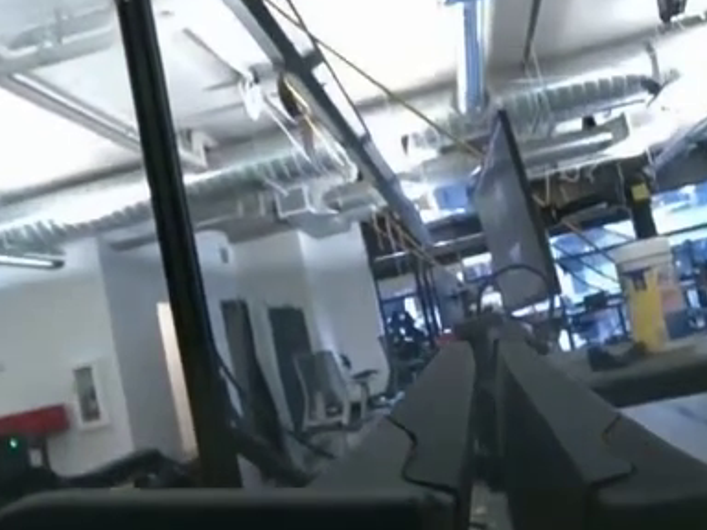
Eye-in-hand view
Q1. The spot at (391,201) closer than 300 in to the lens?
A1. yep

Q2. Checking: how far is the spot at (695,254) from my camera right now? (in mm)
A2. I'd estimate 4767 mm.

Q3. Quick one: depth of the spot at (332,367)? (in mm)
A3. 5311 mm, roughly.

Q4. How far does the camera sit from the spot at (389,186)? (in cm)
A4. Roughly 489.0 cm from the viewpoint.

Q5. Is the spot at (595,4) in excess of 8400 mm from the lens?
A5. nope

